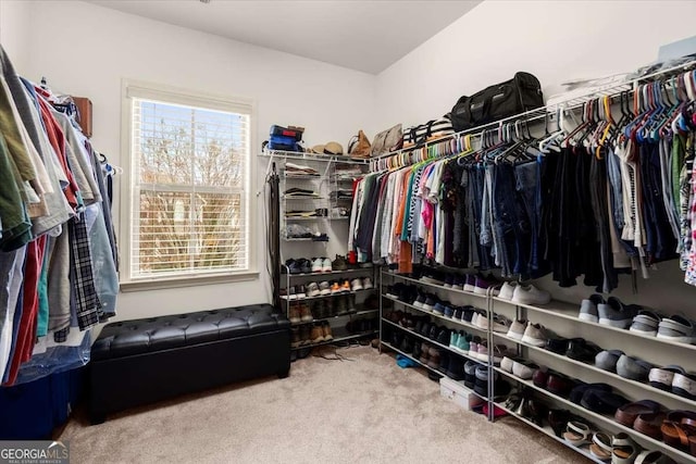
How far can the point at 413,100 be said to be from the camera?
127 inches

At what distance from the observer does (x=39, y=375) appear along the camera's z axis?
1438mm

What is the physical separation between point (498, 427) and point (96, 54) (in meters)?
3.84

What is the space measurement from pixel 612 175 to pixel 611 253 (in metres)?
0.34

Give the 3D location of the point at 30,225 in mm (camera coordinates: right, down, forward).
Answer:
(-792, -16, 824)

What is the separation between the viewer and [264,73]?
317cm

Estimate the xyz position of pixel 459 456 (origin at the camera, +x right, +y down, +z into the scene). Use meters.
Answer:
(0.58, 1.18, 1.73)

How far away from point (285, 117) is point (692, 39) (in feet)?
9.24

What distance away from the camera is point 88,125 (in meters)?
2.33

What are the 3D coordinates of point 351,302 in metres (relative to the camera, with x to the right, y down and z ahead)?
(0.04, 0.71, 3.29)

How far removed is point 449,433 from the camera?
1.93 meters

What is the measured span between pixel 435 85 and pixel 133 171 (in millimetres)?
2671

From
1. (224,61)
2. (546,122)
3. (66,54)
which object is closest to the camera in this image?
(546,122)

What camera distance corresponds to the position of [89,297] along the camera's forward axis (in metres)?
1.28

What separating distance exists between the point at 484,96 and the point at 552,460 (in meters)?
2.12

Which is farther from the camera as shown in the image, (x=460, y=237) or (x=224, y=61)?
(x=224, y=61)

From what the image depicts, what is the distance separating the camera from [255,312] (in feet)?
9.07

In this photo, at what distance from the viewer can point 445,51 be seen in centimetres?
287

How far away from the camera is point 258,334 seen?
249 cm

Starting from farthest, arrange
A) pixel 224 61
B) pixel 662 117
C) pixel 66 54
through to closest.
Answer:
pixel 224 61, pixel 66 54, pixel 662 117

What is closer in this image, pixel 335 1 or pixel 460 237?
pixel 460 237

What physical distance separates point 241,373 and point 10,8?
2.76 metres

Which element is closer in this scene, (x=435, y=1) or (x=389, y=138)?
(x=435, y=1)
